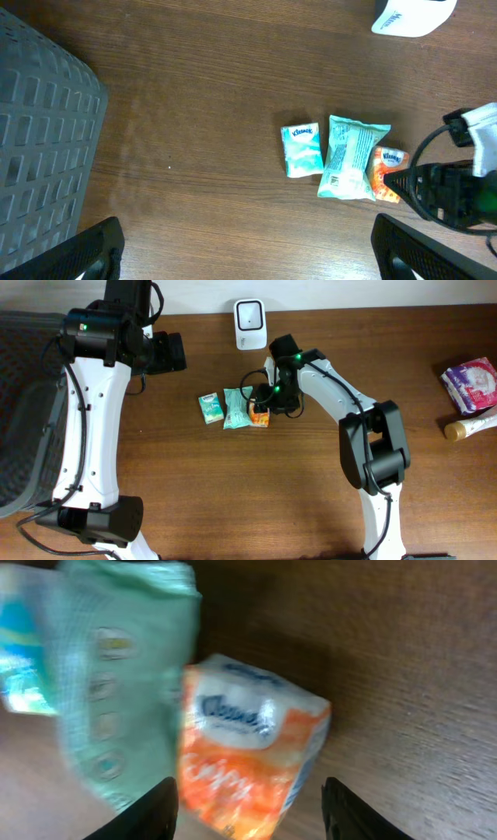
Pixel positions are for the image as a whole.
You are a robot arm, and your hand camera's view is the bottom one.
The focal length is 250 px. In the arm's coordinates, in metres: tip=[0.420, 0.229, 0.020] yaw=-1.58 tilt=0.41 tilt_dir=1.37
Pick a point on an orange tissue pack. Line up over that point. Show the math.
Orange tissue pack: at (250, 743)
Spot straight below the gripper: (247, 789)
Offset right in the image ~ 0.001 m
Offset up in the image ~ 0.020 m
Image right, in the arm's axes = (cos(yaw), sin(yaw)) = (cos(-1.58), sin(-1.58)) = (-0.009, -1.000)
Image up, in the arm's axes = (-sin(yaw), cos(yaw)) = (1.000, -0.009)
Move = offset right * image right + offset up * image up = 0.001 * (-0.009, -1.000) + 0.020 * (1.000, -0.009) = (0.020, -0.001) m
Target = tip + move = (0.420, 0.229) + (0.020, -0.001) = (0.440, 0.228) m
Length of the move = sqrt(0.020**2 + (-0.001)**2) = 0.02002 m
Lined up before moving (within 0.02 m)? 0.02002 >= 0.02, so no
